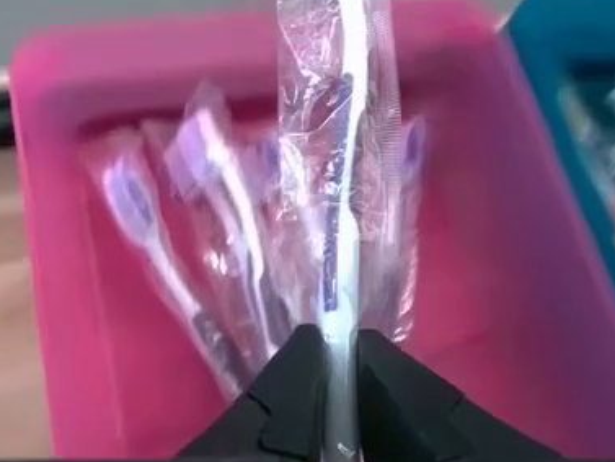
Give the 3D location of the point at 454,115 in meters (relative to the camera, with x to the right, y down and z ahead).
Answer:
(0.067, -0.053, 0.246)

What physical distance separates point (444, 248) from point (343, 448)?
17.4 centimetres

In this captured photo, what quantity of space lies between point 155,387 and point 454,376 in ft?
0.415

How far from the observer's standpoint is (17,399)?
19.5 centimetres

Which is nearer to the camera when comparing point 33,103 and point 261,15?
point 33,103

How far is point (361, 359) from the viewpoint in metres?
0.090

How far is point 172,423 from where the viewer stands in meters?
0.199

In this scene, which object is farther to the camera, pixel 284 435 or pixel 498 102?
pixel 498 102

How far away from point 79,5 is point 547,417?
288 mm

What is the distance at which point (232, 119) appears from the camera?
23.4cm

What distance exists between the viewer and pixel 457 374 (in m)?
0.230

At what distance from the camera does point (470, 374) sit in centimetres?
23.2

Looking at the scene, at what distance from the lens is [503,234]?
0.230 metres

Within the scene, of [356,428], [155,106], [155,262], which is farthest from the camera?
[155,106]

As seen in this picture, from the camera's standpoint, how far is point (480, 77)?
227mm

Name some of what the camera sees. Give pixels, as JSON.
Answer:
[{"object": "wrapped toothbrush", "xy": [336, 106]}]

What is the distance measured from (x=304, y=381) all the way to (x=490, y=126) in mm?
180

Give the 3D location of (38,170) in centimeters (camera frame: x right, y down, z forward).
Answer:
(-9.0, -2.0, 17.4)
